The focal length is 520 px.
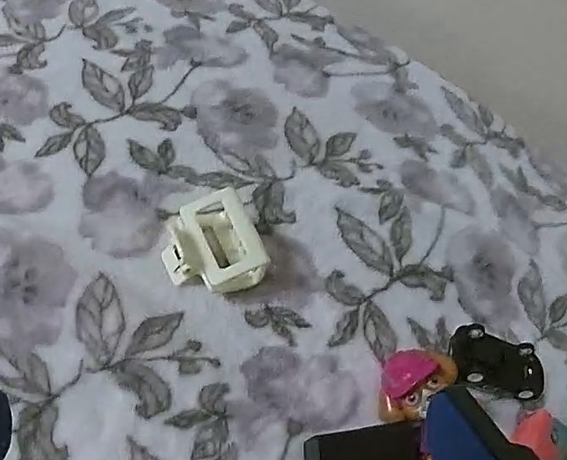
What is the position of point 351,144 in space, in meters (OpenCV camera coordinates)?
(0.051, -0.063, 0.376)

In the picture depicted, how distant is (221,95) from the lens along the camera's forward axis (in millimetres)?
364

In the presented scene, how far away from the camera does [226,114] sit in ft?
1.17

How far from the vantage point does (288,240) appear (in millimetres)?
314

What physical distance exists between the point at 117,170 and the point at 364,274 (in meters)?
0.17

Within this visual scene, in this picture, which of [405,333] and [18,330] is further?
[405,333]

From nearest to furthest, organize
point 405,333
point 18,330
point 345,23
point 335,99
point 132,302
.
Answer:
point 18,330 → point 132,302 → point 405,333 → point 335,99 → point 345,23

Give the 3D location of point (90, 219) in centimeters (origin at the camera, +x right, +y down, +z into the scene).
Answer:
(-11.0, -0.7, 28.1)

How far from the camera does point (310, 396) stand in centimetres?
26.5

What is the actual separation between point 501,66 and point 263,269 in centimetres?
32.2

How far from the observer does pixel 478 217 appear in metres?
0.38

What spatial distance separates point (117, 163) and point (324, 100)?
170mm

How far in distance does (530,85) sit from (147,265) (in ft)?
1.26

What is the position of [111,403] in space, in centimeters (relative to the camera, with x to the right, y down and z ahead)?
(-8.2, 8.5, 23.2)

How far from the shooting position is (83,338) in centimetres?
24.3

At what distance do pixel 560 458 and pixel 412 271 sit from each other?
0.17 m

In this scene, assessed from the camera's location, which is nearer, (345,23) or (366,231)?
(366,231)

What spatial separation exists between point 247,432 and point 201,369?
0.04 m

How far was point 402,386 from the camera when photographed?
0.827ft

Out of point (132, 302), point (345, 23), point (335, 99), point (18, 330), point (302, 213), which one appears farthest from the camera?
point (345, 23)

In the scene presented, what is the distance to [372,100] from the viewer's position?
0.41m

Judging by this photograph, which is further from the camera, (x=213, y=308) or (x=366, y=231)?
(x=366, y=231)

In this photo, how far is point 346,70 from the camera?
1.384 ft
